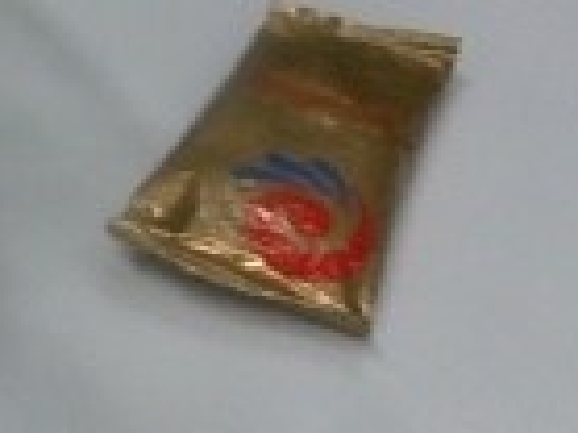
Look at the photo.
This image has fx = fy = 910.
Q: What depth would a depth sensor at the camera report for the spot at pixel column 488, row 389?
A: 30.1 cm
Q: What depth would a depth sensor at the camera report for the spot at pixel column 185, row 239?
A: 31.1 cm
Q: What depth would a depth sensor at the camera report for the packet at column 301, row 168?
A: 34.0 cm
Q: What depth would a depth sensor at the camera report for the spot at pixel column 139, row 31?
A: 45.7 cm
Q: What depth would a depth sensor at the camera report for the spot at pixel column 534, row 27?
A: 49.9 cm
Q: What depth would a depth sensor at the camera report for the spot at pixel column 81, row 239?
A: 33.5 cm
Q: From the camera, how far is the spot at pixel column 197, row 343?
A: 30.3 cm
